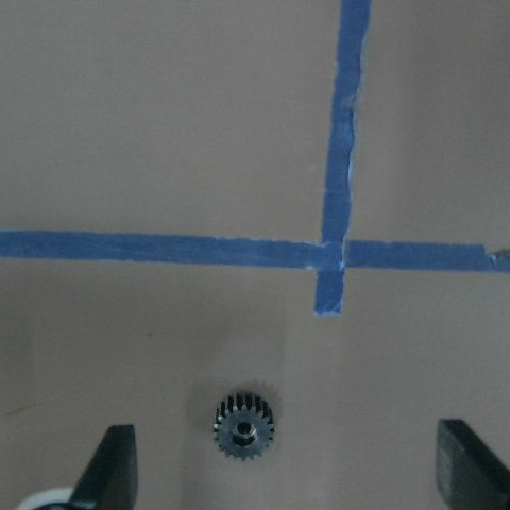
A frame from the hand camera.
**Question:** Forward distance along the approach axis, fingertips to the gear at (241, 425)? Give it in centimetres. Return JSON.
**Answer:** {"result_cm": 1.6}

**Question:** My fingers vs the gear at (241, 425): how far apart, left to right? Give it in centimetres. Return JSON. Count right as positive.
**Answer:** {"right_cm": -1.3}

